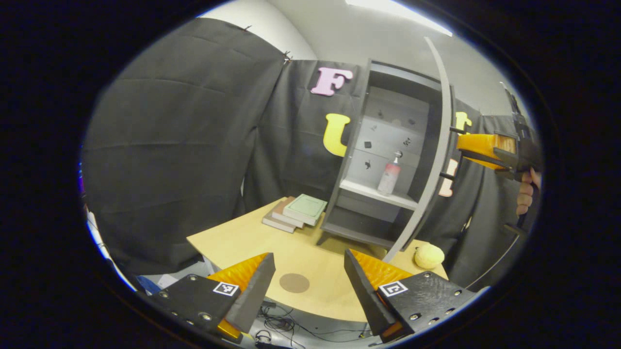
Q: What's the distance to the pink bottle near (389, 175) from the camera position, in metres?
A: Around 0.557m
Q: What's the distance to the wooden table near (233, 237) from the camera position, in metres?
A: Around 0.556m
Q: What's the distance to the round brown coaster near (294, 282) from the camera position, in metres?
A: Around 0.406m
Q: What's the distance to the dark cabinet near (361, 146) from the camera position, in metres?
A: Around 0.801m
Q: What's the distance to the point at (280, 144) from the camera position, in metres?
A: Around 1.102m
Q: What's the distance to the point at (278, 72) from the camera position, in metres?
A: Around 1.033m
